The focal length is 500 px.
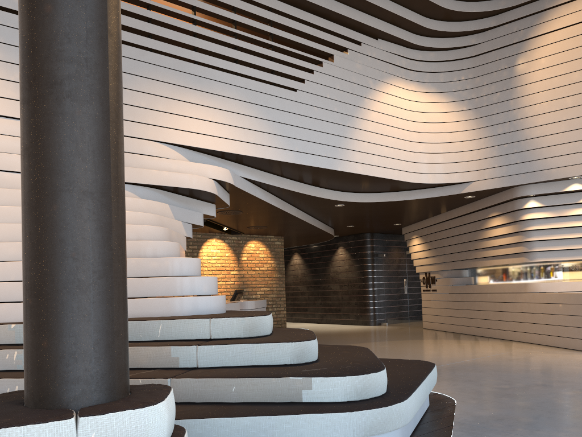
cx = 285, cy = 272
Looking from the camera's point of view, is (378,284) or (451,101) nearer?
(451,101)

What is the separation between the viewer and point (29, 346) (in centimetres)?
180

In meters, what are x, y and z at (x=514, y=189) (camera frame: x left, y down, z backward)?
(-3.88, -1.41, -8.46)

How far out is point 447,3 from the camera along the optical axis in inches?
321

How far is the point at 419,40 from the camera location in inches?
339

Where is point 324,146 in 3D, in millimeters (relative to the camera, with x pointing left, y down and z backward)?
(-578, -1866, -7415)

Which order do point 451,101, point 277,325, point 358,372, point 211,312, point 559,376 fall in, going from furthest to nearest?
point 277,325, point 451,101, point 559,376, point 211,312, point 358,372

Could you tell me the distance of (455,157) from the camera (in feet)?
28.8

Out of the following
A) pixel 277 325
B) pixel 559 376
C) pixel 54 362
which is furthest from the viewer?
pixel 277 325

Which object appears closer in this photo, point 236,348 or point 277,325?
point 236,348

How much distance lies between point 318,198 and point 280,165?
6.07 feet

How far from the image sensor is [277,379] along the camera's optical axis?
10.5ft

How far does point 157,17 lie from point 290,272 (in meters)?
12.0

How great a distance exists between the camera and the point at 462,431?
3751 mm

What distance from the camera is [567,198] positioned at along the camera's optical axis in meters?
8.17

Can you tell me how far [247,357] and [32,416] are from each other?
205cm

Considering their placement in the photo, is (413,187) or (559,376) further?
(413,187)

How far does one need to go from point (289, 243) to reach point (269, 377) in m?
12.0

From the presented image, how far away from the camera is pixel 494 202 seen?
29.8ft

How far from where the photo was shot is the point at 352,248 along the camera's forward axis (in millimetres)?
14956

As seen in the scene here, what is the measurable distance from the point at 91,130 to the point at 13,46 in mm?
4040

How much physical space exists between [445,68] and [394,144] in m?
1.83

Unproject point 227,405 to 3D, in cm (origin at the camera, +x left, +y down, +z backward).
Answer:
(37, 85, -323)
